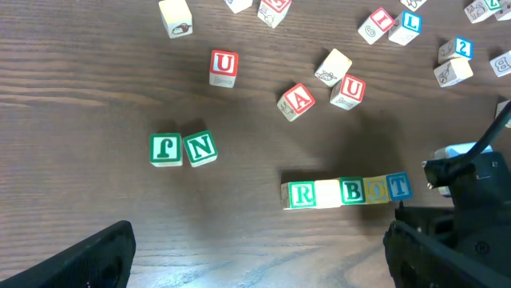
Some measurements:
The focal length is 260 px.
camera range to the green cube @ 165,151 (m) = 0.261
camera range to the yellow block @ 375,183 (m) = 0.296
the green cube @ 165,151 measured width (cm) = 3.1
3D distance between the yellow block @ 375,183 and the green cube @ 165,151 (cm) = 23.3
